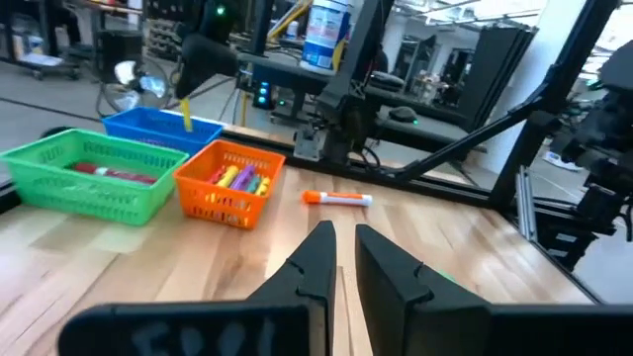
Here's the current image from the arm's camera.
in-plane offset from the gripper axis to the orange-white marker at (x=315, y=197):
18 millimetres left, 138 millimetres down
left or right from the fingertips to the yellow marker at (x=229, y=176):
left
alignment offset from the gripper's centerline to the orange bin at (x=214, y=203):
135 millimetres left, 98 millimetres down
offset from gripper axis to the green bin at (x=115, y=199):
224 millimetres left, 76 millimetres down
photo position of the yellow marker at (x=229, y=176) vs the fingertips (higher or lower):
higher
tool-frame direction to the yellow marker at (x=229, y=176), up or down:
down
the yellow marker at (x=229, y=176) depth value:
465 millimetres
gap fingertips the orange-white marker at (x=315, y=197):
389 millimetres
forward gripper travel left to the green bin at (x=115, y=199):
208 millimetres
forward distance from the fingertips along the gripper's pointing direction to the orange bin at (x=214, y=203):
248 millimetres
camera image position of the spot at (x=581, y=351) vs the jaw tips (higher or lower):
lower
